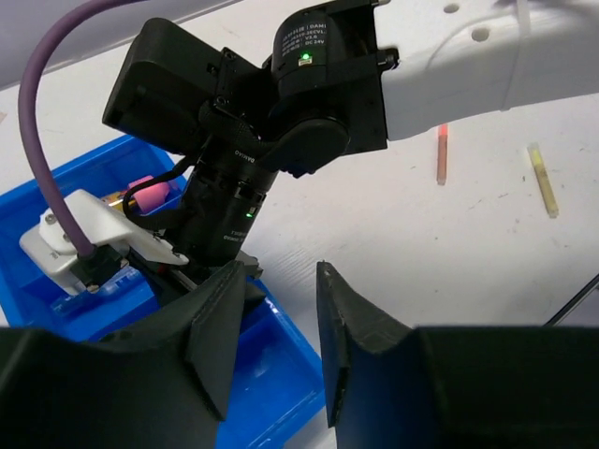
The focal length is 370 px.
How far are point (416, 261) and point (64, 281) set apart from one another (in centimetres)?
37.2

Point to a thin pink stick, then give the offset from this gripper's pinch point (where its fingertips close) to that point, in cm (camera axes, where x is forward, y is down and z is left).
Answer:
(441, 154), offset (36.5, -12.0, -21.5)

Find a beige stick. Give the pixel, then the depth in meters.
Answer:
[543,178], 0.506 meters

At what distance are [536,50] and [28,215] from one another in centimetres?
46.6

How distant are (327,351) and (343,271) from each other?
33.8 centimetres

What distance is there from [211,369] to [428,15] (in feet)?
0.61

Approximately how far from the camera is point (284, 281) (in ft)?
1.41

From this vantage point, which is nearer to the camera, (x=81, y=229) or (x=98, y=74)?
(x=81, y=229)

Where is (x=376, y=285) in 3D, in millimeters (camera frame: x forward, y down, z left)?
(431, 68, -99)

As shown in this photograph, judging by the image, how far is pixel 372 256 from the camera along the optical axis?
0.45 metres

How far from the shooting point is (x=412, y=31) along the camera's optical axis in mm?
179

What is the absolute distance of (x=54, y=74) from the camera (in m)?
0.56

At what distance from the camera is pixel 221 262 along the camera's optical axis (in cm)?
26.4

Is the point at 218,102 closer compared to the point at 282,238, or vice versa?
the point at 218,102

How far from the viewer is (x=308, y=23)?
0.658ft

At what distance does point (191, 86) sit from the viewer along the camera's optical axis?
0.657ft

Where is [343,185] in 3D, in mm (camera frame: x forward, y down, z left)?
(492, -57, -67)

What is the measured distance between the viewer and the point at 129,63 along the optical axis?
189mm

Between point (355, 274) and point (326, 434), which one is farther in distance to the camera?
point (355, 274)
